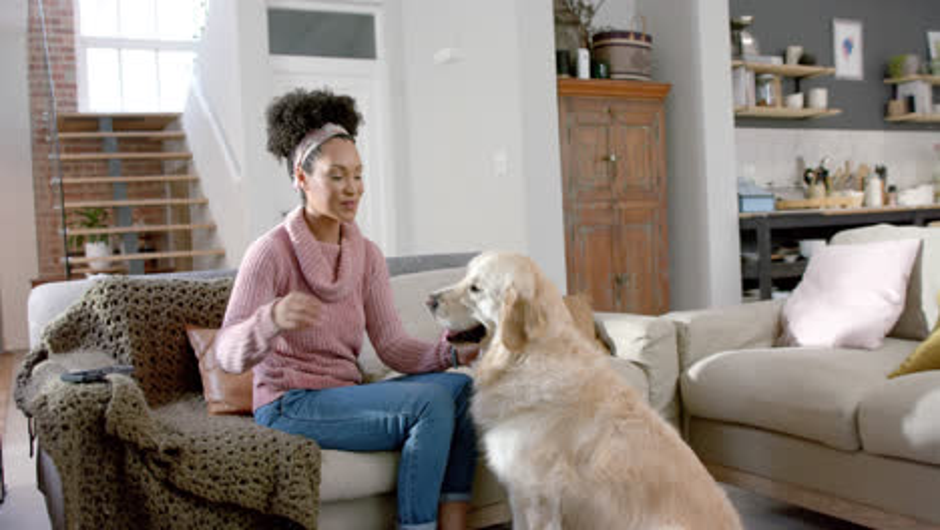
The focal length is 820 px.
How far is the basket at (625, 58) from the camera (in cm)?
466.8
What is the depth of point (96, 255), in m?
6.54
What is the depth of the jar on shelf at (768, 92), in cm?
542.0
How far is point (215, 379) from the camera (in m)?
2.21
